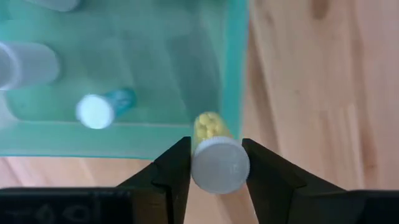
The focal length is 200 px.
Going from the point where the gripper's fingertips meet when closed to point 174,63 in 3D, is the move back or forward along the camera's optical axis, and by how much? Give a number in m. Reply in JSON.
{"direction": "forward", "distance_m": 0.099}

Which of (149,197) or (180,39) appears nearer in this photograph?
(149,197)

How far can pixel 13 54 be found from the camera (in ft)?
0.51

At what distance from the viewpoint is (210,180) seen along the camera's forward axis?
8.7 centimetres

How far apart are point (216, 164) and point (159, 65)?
15.1 cm

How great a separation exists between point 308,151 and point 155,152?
177mm

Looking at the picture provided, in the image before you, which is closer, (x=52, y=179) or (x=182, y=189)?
(x=182, y=189)

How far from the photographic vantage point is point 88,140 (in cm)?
22.9

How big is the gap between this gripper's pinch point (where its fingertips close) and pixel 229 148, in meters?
0.03

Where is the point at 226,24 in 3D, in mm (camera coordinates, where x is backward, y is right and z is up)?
(-199, 25, 88)

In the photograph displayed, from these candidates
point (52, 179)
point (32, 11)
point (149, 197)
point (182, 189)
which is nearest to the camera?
point (149, 197)

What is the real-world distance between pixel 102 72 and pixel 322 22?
22.9 cm

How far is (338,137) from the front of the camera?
226 millimetres

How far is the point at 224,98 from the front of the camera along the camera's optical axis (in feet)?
0.71

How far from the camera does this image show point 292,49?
0.671 feet

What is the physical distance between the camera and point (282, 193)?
0.06 metres

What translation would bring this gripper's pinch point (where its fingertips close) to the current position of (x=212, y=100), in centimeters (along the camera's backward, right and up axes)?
(-10.7, 0.3, 3.3)

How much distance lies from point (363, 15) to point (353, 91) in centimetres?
7.6

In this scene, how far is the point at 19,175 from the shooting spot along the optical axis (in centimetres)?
24.2

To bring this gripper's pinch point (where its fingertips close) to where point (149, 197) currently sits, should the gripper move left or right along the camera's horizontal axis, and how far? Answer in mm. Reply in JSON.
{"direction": "left", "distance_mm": 23}

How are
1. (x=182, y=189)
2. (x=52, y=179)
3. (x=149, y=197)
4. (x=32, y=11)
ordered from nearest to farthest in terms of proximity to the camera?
(x=149, y=197)
(x=182, y=189)
(x=32, y=11)
(x=52, y=179)

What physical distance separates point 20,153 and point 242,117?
0.858 feet

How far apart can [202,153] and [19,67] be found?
170 millimetres

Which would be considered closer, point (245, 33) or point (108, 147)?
point (245, 33)

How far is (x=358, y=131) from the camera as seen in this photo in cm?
22.4

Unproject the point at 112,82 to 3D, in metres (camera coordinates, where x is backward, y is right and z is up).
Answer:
(-0.214, -0.094, 0.033)

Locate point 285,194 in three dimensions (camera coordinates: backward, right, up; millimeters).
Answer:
(-60, 26, -24)
